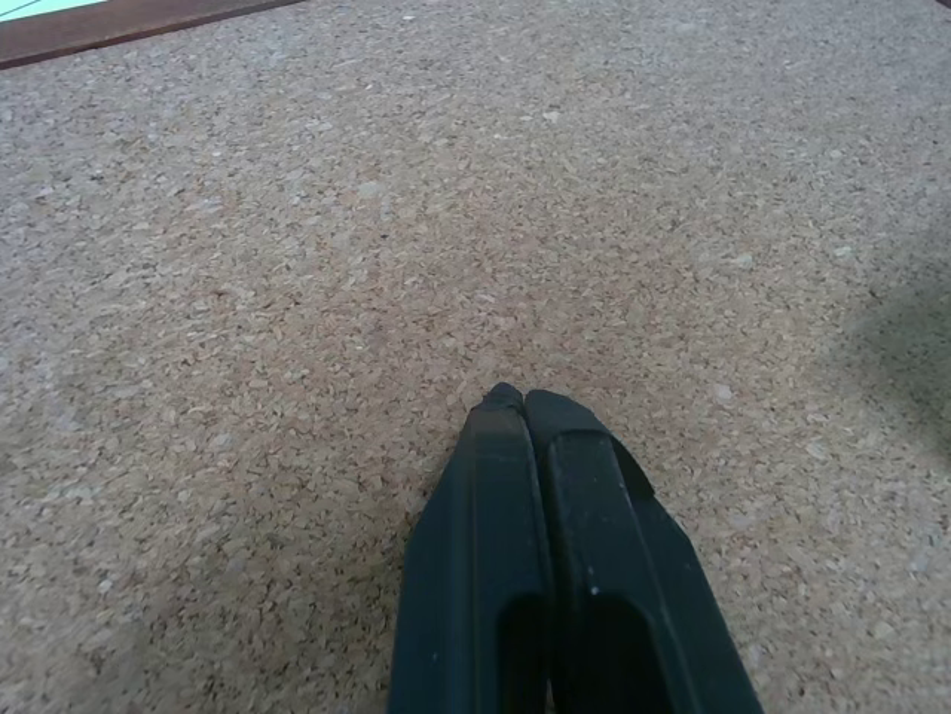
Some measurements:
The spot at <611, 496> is 3.1 cm above the table.
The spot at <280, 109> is 0.0 cm above the table.
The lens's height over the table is 9.5 cm.
